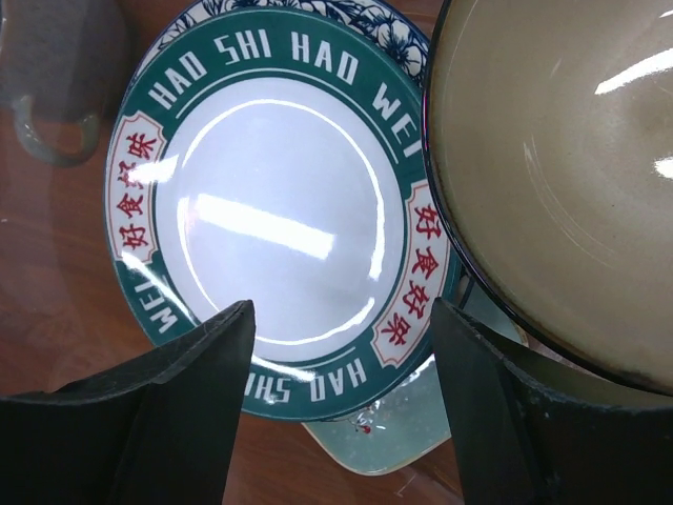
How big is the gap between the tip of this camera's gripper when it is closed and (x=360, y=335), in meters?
0.059

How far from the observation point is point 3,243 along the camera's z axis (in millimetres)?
388

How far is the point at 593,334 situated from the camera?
0.099 metres

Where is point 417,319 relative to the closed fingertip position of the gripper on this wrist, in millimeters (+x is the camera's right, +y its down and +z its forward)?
(35, 10, 40)

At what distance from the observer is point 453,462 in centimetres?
24.5

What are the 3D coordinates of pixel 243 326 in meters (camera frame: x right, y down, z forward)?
(-0.033, 0.022, 0.134)

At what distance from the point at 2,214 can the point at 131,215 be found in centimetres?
24.3

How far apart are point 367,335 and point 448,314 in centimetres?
8.2

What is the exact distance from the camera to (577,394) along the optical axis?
6.5 cm

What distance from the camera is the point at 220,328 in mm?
111

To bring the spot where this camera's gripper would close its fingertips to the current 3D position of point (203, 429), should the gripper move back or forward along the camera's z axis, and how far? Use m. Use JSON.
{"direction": "back", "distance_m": 0.052}

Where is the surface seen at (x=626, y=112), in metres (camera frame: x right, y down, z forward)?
(0.085, -0.044, 0.124)

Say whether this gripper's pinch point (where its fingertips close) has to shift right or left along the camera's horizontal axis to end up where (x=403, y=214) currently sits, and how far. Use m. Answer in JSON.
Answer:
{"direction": "right", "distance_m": 0.028}

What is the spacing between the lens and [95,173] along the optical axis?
328mm

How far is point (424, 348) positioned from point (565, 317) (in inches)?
3.62

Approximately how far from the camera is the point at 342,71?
0.179 meters

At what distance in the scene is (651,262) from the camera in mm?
114

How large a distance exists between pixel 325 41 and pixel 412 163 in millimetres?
65

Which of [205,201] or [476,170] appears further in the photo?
[205,201]

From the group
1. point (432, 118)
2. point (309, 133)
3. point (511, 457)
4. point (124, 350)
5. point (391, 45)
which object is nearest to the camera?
point (511, 457)

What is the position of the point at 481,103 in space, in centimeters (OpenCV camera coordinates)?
(3.7, -4.2, 11.1)

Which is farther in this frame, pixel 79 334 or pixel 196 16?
pixel 79 334

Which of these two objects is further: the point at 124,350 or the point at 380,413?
the point at 124,350

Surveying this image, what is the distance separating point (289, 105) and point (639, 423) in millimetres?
189

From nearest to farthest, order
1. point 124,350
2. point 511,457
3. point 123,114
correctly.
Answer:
point 511,457 < point 123,114 < point 124,350

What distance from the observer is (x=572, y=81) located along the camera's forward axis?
0.385 ft
